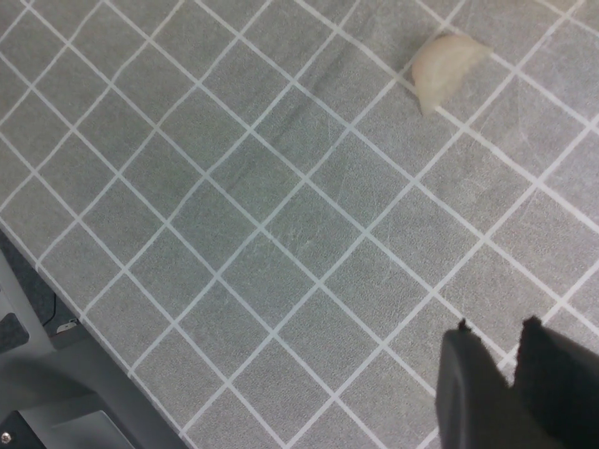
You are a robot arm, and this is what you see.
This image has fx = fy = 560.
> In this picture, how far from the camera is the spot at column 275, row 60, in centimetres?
Estimated at 35.2 cm.
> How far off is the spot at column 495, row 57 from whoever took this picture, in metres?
Roughly 0.320 m.
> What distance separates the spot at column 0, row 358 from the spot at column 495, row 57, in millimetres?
Straight line: 499 mm.
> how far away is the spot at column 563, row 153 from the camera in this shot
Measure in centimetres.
About 30.4 cm.
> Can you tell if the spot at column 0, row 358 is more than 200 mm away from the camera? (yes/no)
yes
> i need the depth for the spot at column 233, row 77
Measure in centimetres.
Its depth is about 35.8 cm.
